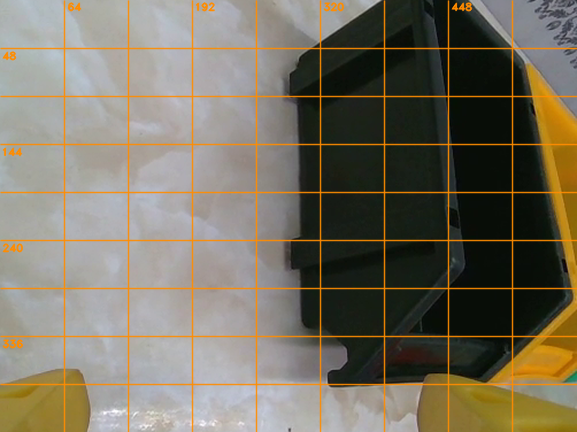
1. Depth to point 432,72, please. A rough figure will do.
About 177mm from the camera.
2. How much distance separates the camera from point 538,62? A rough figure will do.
Approximately 622mm.
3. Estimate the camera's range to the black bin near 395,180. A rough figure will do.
That's 183mm.
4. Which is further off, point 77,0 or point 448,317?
That's point 448,317.
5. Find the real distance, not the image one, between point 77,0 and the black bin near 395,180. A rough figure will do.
roughly 140mm
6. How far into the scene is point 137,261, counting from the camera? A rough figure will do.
It's about 156mm away.
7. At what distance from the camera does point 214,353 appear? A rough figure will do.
Depth: 169mm.
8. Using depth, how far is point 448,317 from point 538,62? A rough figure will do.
roughly 501mm
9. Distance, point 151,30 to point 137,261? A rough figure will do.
Somewhere around 98mm.
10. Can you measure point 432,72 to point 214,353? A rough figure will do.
Close to 135mm.
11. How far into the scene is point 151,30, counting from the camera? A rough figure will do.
Somewhere near 186mm.
